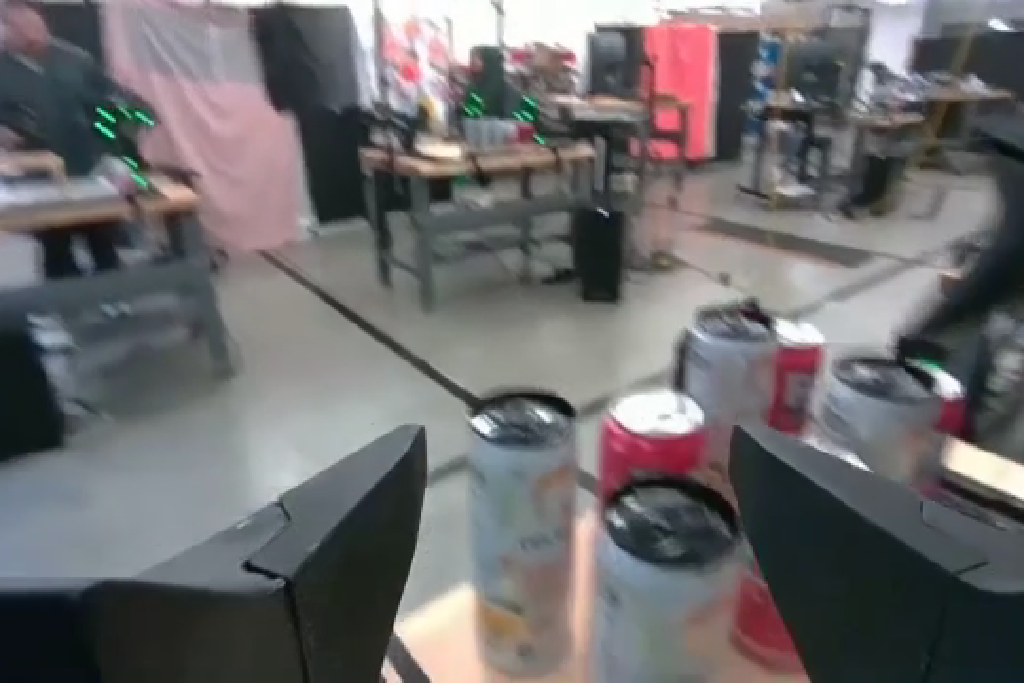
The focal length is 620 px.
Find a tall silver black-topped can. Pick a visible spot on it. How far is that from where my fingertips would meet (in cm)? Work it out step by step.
Where the fingertips would meet: at (586, 454), depth ≈ 11.0 cm
Tall silver black-topped can: at (522, 454), depth ≈ 28.4 cm
Ahead = object depth - fingertip depth = 28.4 - 11.0 = 17.4 cm
Right of the fingertips ≈ -1.3 cm
Down from the fingertips ≈ 3.1 cm
Straight-line distance = sqrt(ahead^2 + right^2 + down^2) = sqrt(17.4^2 + (-1.3)^2 + 3.1^2) = 17.7 cm
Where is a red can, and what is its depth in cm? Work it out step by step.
Pixel: (653, 425)
Edge pixels: (602, 451), (704, 422)
Span in pixels = sqrt((704 - 602)^2 + (451 - 422)^2) = 106 px
Actual span ≈ 6.3 cm
Distance = focal length * actual span / span in pixels = 620 * 6.3 / 106 = 36.8 cm
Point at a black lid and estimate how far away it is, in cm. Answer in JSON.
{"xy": [666, 518], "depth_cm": 23.7}
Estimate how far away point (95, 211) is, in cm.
235.6
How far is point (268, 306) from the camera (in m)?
3.80
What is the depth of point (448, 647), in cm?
36.3
